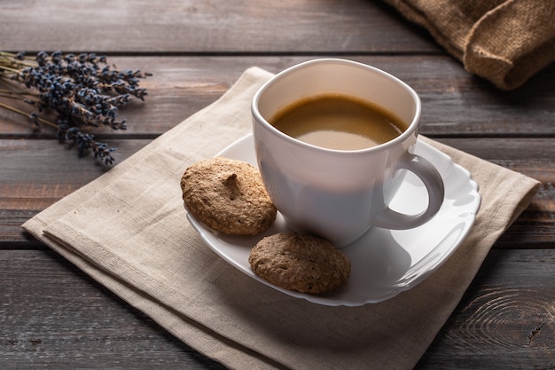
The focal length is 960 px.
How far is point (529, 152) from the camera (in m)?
0.600
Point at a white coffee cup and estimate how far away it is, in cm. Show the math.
Location: (340, 174)
Edges: (279, 73), (394, 227)
Span in the image = √((394 - 279)² + (227 - 73)²) = 192 px
True span ≈ 9.8 cm
Depth = focal length × true span / span in the image = 960 × 9.8 / 192 = 49.0 cm
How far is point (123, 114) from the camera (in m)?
0.628
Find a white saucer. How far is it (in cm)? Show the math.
Location: (376, 247)
Edges: (216, 252), (472, 223)
Span in the image = √((472 - 216)² + (252 - 223)²) = 258 px
True span ≈ 13.4 cm
Depth = focal length × true span / span in the image = 960 × 13.4 / 258 = 49.9 cm
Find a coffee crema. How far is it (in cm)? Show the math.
Location: (339, 122)
Edges: (269, 118), (406, 127)
Span in the image = √((406 - 269)² + (127 - 118)²) = 137 px
True span ≈ 7.4 cm
Depth = focal length × true span / span in the image = 960 × 7.4 / 137 = 51.9 cm
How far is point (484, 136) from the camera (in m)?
0.616
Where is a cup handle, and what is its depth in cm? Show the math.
Location: (432, 191)
Edges: (397, 229), (432, 164)
Span in the image = √((432 - 397)² + (229 - 164)²) = 74 px
True span ≈ 3.6 cm
Depth = focal length × true span / span in the image = 960 × 3.6 / 74 = 46.7 cm
